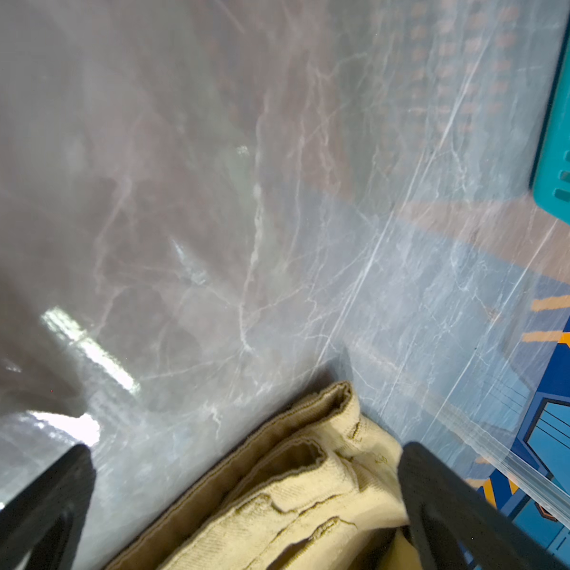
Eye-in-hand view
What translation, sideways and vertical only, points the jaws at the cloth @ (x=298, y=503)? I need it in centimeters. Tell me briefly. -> Move the gripper 2.5 cm right and 8.1 cm down.
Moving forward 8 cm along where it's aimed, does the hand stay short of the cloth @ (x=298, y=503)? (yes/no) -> no
